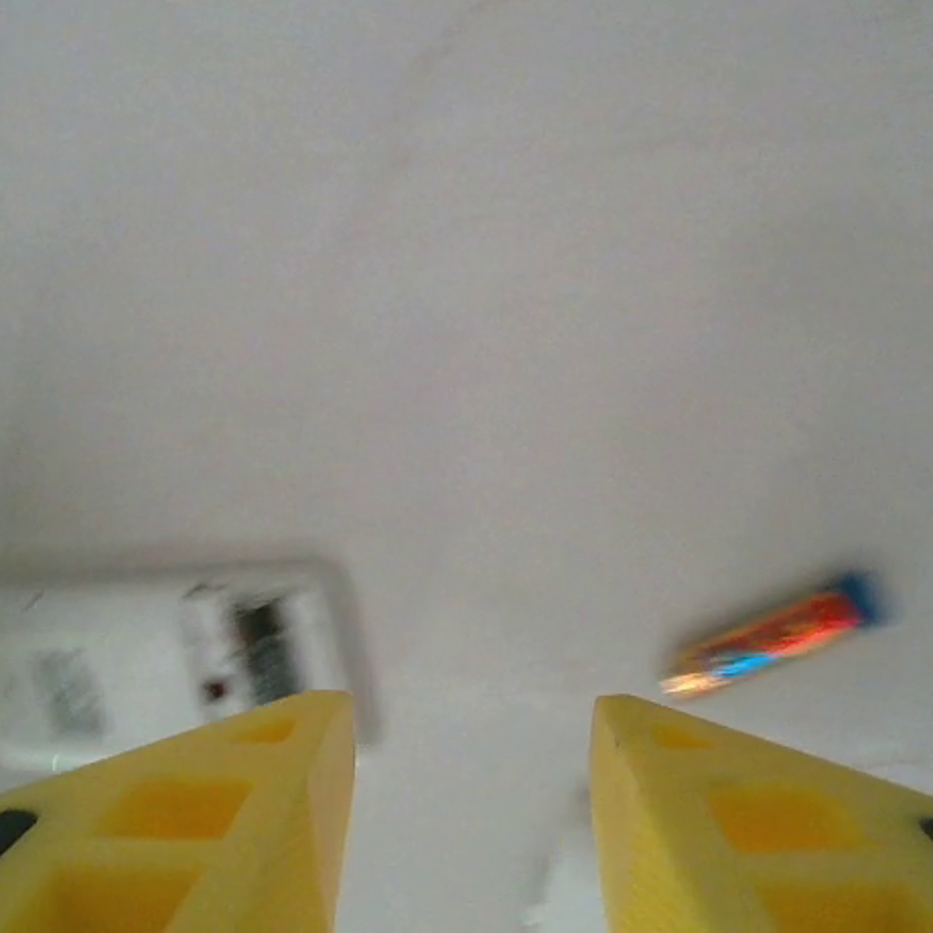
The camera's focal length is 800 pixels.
Operator: Determine the physical width of the loose battery. Tell me briefly.
Robot: 1.1 cm or so.
Operator: Need the loose battery's length. Tell me briefly.
Robot: It measures roughly 4.5 cm.
